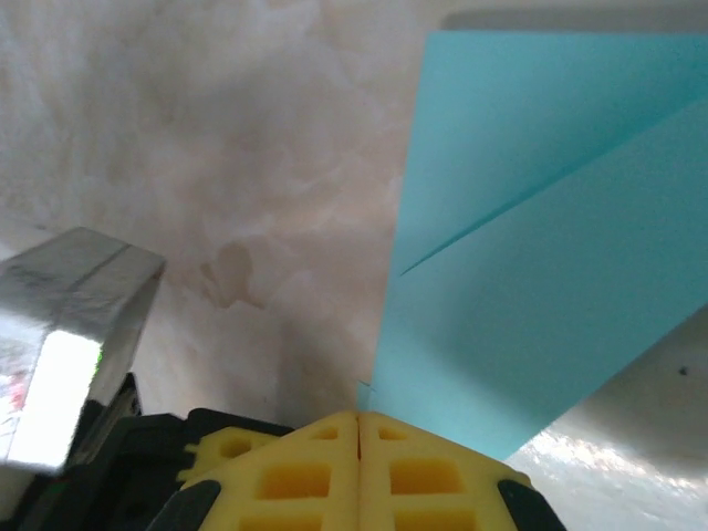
Measured from the camera, is pixel 481,481 farther than the paper plane located at 531,277? Return a boolean.
false
Where along the depth axis is pixel 481,293, counting from the camera? Measure in inches.
approximately 3.9 in
Would pixel 111,489 be more than 2 in from the camera in this shot? Return a boolean.
true
What depth does the camera see pixel 243,200 at? Measure in inches.
approximately 6.5 in
please estimate depth for pixel 413,468
Measure in inches.
approximately 2.8 in
Let me know the depth of pixel 103,351. Measure in inches.
approximately 3.3 in
how far away is pixel 148,133 from the camera in this shot
Measure in inches.
approximately 8.2 in
